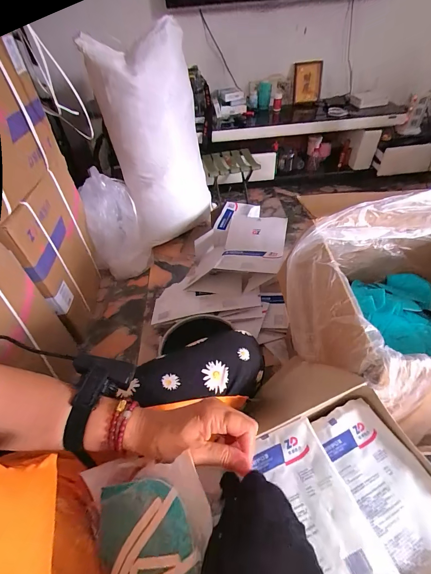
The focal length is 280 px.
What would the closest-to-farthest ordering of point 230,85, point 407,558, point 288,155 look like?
1. point 407,558
2. point 230,85
3. point 288,155

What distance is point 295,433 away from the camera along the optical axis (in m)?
0.390

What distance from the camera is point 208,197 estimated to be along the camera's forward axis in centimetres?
147.9

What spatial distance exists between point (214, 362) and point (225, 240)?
34.84 inches

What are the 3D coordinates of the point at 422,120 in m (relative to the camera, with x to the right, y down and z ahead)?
(1.386, -1.115, 1.885)

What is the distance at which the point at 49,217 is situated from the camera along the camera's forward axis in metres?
0.931

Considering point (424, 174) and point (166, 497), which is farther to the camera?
point (424, 174)

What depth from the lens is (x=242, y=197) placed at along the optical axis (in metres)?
1.767

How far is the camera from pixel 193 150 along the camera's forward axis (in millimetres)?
1300

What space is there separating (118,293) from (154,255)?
0.272 m

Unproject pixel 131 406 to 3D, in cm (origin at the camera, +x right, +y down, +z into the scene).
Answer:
(-9.7, 13.8, 32.7)

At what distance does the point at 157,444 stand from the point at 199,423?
1.87 inches

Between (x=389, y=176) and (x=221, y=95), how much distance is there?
111.8 centimetres

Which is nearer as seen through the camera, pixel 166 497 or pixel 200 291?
pixel 166 497

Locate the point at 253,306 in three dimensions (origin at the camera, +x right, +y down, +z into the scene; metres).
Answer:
(0.151, 0.076, 1.114)

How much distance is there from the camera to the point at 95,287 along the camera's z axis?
127.3 centimetres

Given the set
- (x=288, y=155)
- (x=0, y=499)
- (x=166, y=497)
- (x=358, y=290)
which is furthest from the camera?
(x=288, y=155)

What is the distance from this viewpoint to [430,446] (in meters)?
0.485

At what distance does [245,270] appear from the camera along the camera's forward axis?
108.7cm

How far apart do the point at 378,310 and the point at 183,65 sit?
110.3cm

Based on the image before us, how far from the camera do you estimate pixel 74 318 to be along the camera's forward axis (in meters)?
1.076

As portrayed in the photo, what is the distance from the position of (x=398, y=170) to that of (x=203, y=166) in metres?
1.214

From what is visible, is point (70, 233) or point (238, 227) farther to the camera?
point (238, 227)
